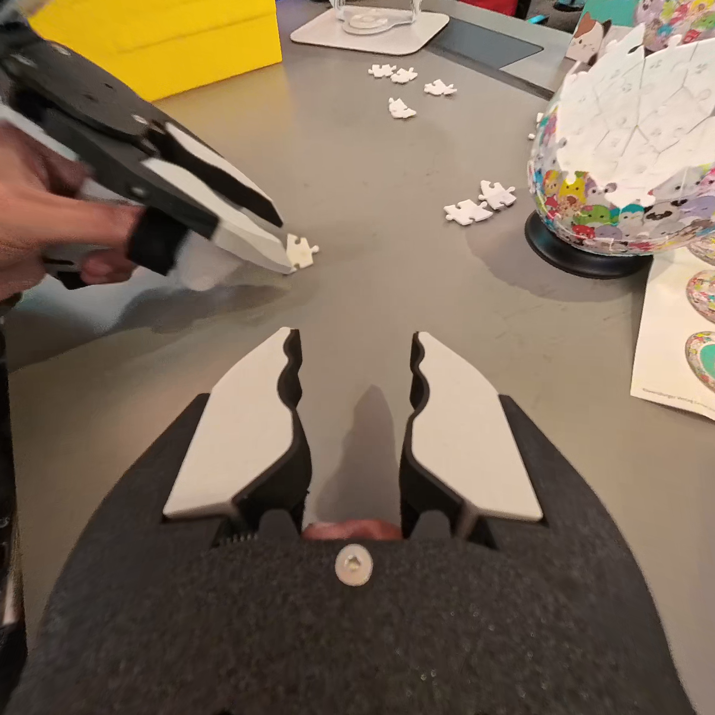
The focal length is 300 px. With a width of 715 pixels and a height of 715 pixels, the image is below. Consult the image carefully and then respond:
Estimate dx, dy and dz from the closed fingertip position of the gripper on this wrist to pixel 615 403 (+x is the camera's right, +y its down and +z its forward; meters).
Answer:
(0.151, 0.037, 0.032)

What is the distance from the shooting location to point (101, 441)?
18.4 centimetres

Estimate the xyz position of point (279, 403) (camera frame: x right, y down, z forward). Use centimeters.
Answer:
(-2.3, 1.3, 8.6)

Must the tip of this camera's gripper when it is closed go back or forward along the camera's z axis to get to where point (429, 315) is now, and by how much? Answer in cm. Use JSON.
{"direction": "forward", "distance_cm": 7.1}

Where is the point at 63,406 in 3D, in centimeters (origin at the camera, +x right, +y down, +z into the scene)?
(-19.3, 3.2, 19.7)

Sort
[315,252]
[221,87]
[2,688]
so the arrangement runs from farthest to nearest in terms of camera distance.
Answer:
[221,87] > [315,252] > [2,688]

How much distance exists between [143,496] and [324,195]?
292 millimetres

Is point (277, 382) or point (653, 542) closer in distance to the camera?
point (277, 382)

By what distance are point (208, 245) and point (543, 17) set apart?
345.6cm

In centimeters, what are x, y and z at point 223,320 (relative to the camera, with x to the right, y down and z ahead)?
(-10.0, -2.7, 22.3)

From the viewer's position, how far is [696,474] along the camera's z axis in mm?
154

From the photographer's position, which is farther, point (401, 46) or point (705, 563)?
point (401, 46)

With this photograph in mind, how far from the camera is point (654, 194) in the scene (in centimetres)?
15.2

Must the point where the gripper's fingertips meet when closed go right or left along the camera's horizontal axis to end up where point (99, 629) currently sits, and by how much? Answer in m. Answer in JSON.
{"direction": "left", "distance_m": 0.038}

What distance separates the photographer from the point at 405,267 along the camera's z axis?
0.24 m

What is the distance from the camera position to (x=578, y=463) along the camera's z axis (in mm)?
161

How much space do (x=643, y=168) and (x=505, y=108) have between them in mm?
195

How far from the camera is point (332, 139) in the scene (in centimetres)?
33.7

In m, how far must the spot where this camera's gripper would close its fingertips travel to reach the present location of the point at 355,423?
0.06

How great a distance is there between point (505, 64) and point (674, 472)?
0.52 meters

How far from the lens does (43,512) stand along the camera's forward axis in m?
0.17

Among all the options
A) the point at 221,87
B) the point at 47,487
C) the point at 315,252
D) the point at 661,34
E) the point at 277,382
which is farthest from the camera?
the point at 221,87

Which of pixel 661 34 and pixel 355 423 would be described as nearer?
pixel 355 423

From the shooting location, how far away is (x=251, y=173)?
1.030 feet

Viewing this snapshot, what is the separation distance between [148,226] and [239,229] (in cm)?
4.7

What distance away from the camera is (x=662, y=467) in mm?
157
